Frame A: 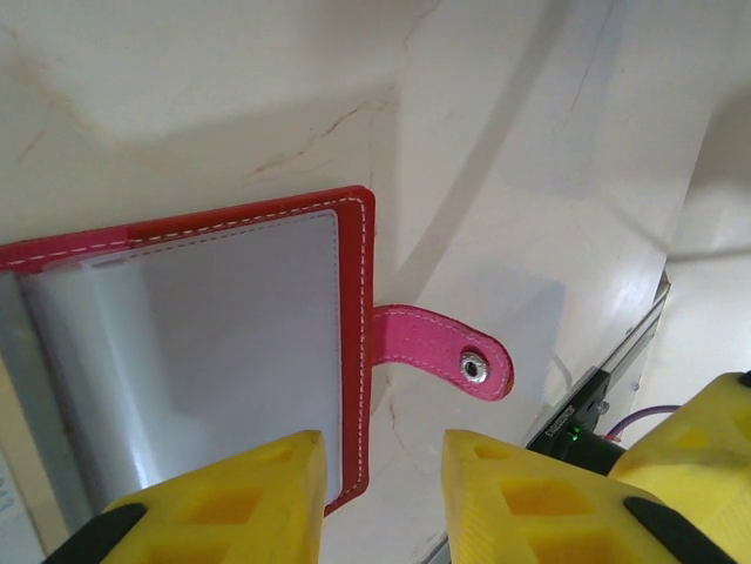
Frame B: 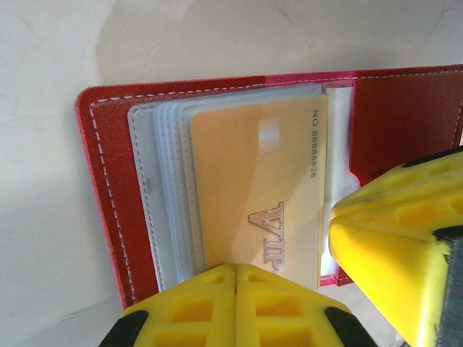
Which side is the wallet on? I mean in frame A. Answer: left
